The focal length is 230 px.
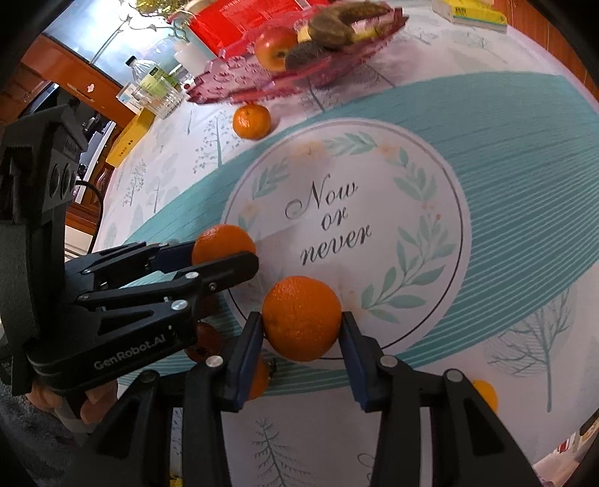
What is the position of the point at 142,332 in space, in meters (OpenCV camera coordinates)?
(-0.057, 0.027, 0.065)

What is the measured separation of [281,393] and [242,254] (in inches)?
3.97

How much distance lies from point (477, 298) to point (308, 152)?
174 millimetres

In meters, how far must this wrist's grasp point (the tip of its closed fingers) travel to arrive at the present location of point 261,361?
0.040

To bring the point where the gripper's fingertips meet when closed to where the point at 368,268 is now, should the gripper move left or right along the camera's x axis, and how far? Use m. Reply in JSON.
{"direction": "right", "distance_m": 0.042}

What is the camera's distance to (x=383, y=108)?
16.9 cm

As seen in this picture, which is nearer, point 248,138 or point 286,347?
point 286,347

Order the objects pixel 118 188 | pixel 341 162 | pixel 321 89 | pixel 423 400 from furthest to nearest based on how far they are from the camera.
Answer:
pixel 118 188 → pixel 321 89 → pixel 341 162 → pixel 423 400

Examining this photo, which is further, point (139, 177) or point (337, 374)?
point (139, 177)

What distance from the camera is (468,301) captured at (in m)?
0.111

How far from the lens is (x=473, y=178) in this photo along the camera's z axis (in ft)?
0.406

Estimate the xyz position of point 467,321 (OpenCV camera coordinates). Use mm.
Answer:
(101, 38, 107)

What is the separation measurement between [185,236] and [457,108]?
30.5 centimetres

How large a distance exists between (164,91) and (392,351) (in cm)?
60.2

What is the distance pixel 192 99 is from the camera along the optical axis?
7.30 inches

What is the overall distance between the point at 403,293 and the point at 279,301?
7.6 centimetres

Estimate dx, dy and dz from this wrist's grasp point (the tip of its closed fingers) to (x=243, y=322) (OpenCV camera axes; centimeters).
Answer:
(-4.5, 1.4, 3.9)

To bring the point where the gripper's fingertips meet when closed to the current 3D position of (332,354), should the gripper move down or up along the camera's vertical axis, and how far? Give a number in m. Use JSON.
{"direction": "down", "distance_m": 0.026}

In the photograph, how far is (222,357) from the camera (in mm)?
80

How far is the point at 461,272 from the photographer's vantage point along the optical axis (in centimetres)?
11.7

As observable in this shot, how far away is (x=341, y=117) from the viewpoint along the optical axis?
18.4 centimetres

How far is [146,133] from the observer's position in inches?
17.22

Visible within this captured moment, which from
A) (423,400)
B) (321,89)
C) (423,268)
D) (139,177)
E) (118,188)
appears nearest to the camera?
(423,400)

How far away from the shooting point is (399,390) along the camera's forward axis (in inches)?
2.37

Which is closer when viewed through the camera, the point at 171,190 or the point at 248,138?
the point at 248,138

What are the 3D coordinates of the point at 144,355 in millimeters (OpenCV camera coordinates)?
(-59, 37, 66)

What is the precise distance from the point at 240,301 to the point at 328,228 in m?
0.088
